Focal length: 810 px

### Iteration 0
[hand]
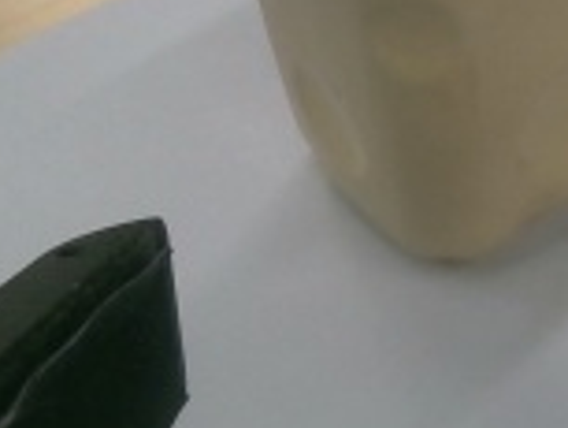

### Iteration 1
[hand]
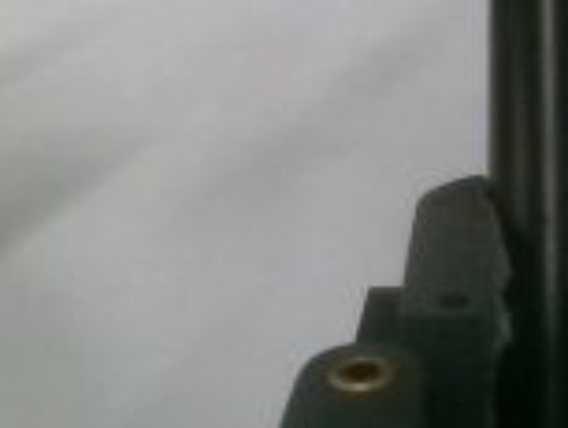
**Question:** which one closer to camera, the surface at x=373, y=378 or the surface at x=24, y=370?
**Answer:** Closer: the surface at x=373, y=378

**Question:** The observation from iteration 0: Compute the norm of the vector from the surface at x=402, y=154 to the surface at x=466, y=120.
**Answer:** My estimate is 0.8 inches.

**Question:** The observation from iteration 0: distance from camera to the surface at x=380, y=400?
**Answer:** The surface at x=380, y=400 sits about 8.0 inches away.

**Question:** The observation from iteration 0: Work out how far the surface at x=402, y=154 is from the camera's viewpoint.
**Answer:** The camera is 7.4 inches from the surface at x=402, y=154.

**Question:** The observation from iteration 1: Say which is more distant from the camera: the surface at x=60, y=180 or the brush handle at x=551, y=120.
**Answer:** Probably the surface at x=60, y=180.

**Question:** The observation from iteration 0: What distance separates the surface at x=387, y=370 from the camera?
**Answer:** Looks like 8.2 inches.

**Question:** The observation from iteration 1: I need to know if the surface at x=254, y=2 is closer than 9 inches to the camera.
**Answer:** no

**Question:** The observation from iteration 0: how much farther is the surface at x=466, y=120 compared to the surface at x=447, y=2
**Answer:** Roughly 0.9 inches farther from the camera.

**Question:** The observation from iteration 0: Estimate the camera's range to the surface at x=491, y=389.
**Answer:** Maybe 7.7 inches.

